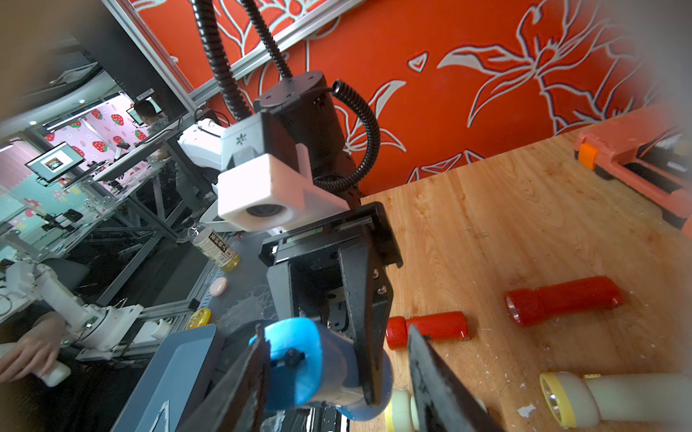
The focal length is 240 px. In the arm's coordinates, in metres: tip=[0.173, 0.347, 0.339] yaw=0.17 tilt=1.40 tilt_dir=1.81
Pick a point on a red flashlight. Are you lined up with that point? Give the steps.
Red flashlight: at (592, 293)
Going straight down, the gripper lands at: (377, 394)
Offset right in the picture ≈ 0.233 m
Offset up in the picture ≈ 0.148 m
Picture right, in the arm's axes = (cos(yaw), sin(yaw)) = (cos(0.17), sin(0.17)) = (0.986, 0.169)
Picture up, in the arm's axes = (-sin(yaw), cos(yaw)) = (-0.169, 0.986)
Move = offset right × picture right + offset up × picture up = 0.233 × (0.986, 0.169) + 0.148 × (-0.169, 0.986) = (0.205, 0.185) m
New position = tip + move = (0.173, 0.347) + (0.205, 0.185) = (0.378, 0.532) m
Length of the move = √(0.205² + 0.185²) = 0.276 m
Lined up (within 0.02 m)? 0.276 ≥ 0.02, so no
